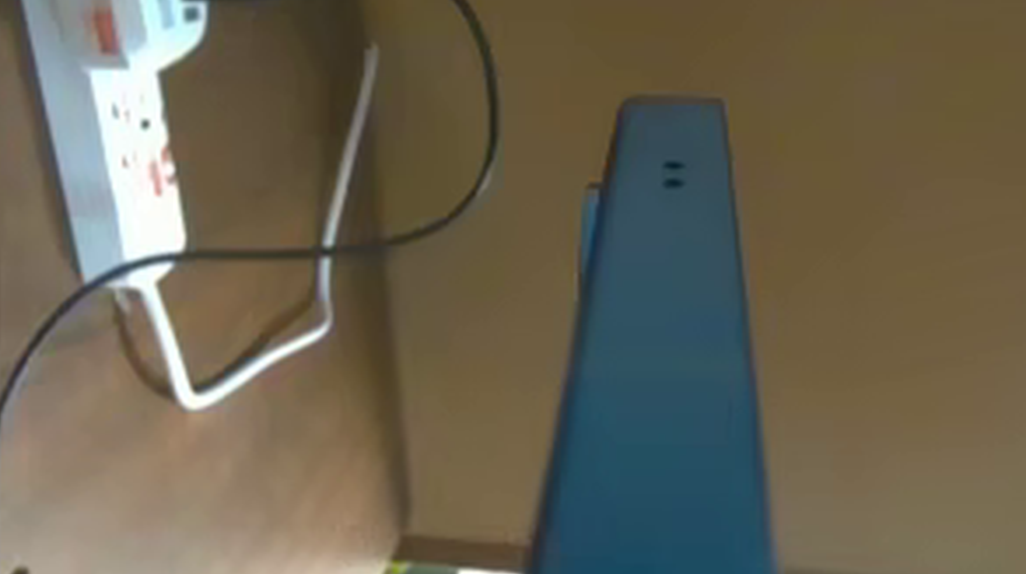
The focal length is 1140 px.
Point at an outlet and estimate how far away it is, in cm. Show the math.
Pixel: (106, 15)
Edges: (30, 39), (195, 3)
Span in pixels = √((195 - 30)² + (39 - 3)²) = 169 px
Actual span ≈ 6.9 cm
Depth = focal length × actual span / span in pixels = 1140 × 6.9 / 169 = 46.5 cm
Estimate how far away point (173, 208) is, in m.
0.556
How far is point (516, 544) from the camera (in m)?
1.065
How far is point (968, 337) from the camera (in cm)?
92.6
